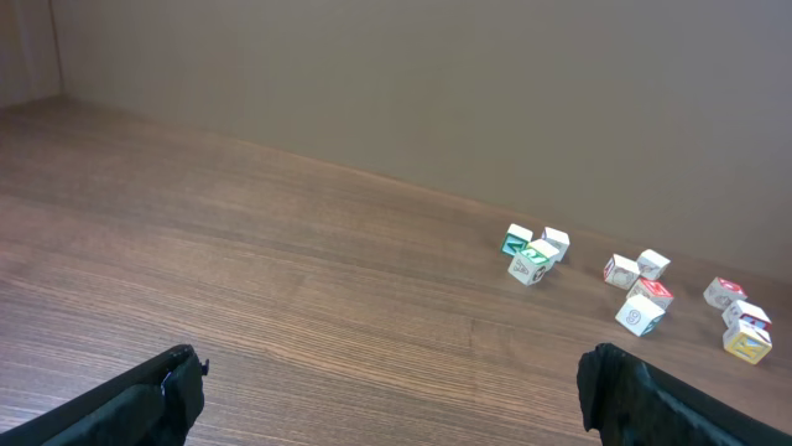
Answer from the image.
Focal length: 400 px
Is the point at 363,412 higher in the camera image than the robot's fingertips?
No.
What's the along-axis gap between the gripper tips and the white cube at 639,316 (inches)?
~10.4 in.
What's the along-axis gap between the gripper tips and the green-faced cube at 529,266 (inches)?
~12.4 in.
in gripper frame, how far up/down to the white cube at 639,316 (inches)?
7.9 in down.
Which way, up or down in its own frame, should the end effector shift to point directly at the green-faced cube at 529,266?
Down.
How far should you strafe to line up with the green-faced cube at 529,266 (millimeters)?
149 mm to the right.
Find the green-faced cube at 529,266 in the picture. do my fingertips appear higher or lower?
Lower.
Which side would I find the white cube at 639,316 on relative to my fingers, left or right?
Right.
